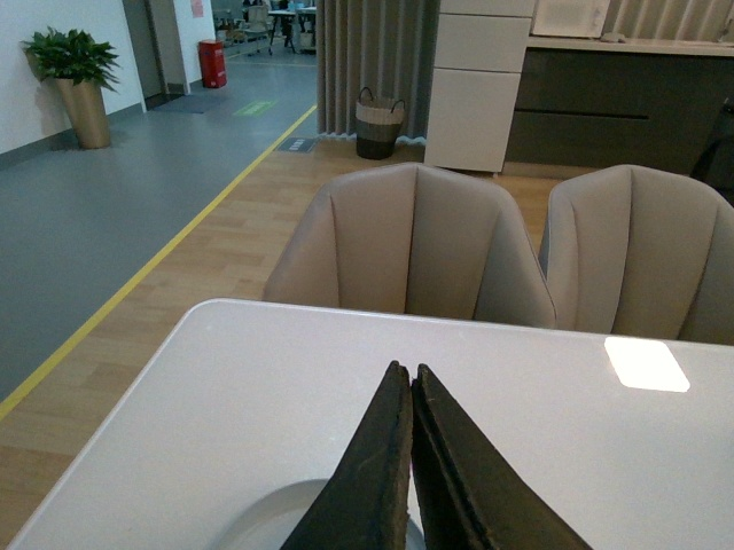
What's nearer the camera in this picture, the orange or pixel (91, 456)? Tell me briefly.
I can't answer that: there isn't an orange in the photo.
